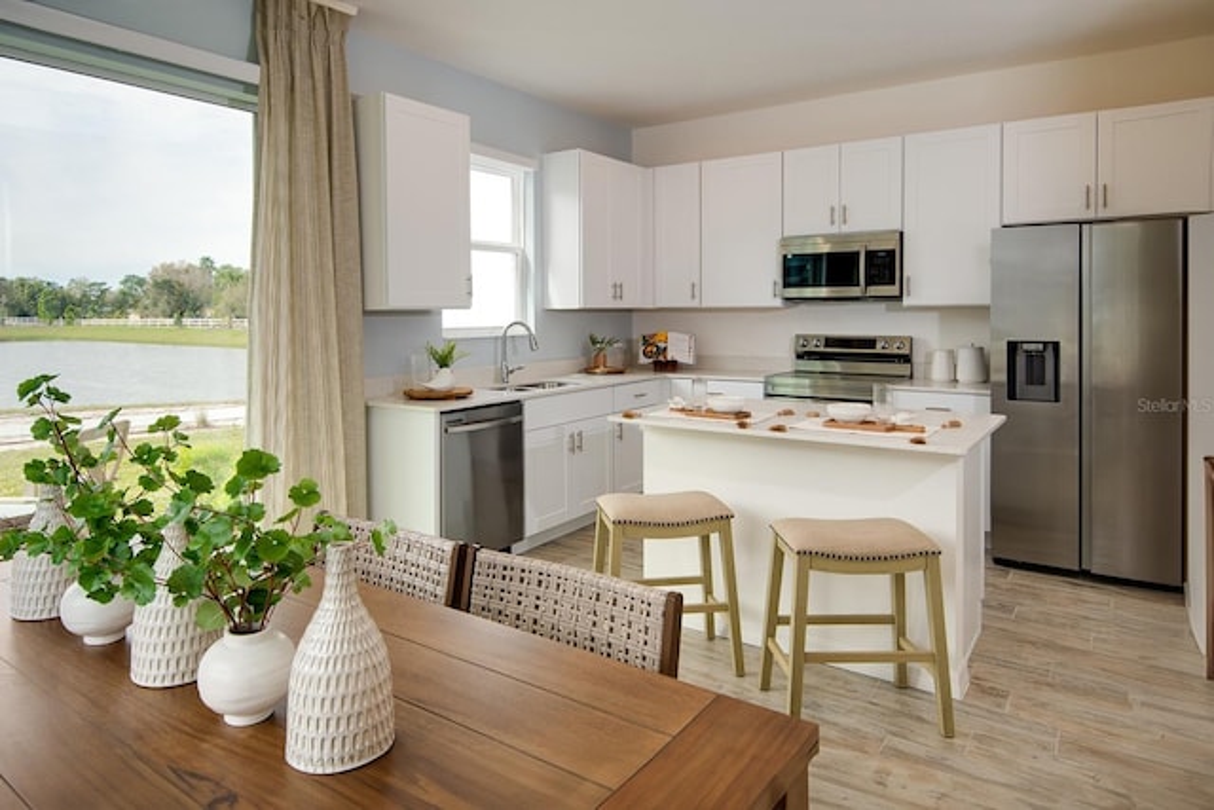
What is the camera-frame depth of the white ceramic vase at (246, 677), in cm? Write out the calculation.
Edges: (245, 633), (245, 727)
True span across the view ≈ 11.5 cm
Apparent span = 727 − 633 = 94 px
Focal length ≈ 820 px
Distance from the camera = focal length × true span / apparent span = 820 × 11.5 / 94 = 100.3 cm
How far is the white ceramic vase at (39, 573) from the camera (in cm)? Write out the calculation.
Edges: (40, 487), (39, 622)
True span across the view ≈ 23.0 cm
Apparent span = √((40 − 39)² + (622 − 487)²) = 135 px
Distance from the camera = focal length × true span / apparent span = 820 × 23.0 / 135 = 139.7 cm
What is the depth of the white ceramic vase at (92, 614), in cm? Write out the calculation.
Edges: (60, 601), (132, 622)
True span across the view ≈ 11.6 cm
Apparent span = √((132 − 60)² + (622 − 601)²) = 75 px
Distance from the camera = focal length × true span / apparent span = 820 × 11.6 / 75 = 126.8 cm
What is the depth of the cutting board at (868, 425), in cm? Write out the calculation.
Edges: (822, 422), (925, 430)
True span across the view ≈ 34.8 cm
Apparent span = √((925 − 822)² + (430 − 422)²) = 103 px
Distance from the camera = focal length × true span / apparent span = 820 × 34.8 / 103 = 277.0 cm
